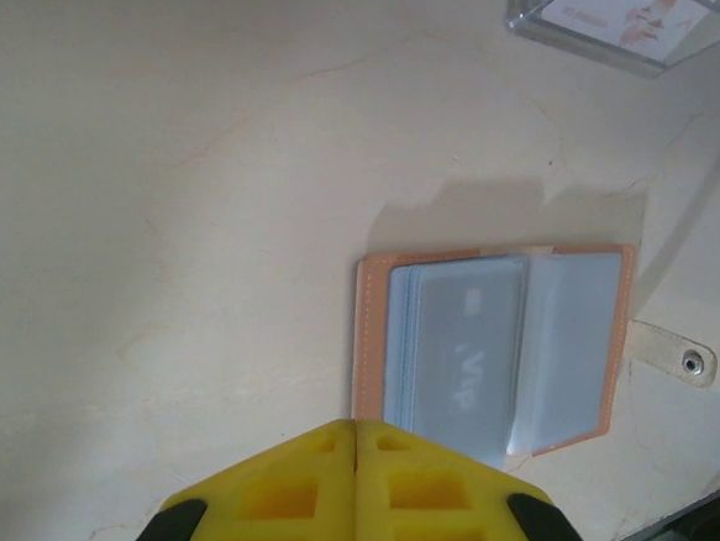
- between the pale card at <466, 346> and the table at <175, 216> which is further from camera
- The pale card is farther.
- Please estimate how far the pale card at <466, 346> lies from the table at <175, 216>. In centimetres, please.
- 12.2 centimetres
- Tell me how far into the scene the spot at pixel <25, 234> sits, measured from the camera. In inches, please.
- Approximately 4.9 inches.
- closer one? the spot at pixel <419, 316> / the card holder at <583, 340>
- I'd say the spot at pixel <419, 316>.
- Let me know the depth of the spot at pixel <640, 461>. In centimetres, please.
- 31.0 centimetres.
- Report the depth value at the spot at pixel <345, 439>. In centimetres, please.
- Close to 8.2 centimetres.
